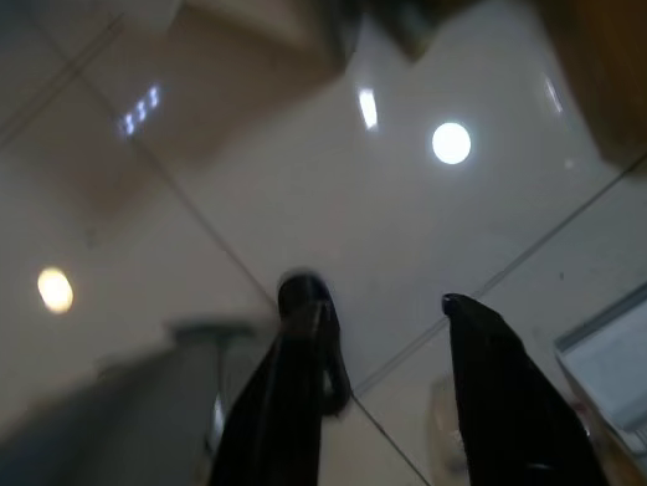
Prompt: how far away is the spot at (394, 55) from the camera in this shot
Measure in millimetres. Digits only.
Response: 628

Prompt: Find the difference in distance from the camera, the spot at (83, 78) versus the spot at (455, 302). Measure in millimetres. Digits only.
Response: 575

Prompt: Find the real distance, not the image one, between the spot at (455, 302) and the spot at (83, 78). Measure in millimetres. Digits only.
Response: 713

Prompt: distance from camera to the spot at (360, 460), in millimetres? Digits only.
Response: 685

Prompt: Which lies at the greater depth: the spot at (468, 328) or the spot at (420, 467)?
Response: spot at (420, 467)

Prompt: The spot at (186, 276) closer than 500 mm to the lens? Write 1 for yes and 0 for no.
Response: 0

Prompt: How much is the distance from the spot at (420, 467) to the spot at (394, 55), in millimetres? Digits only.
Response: 542

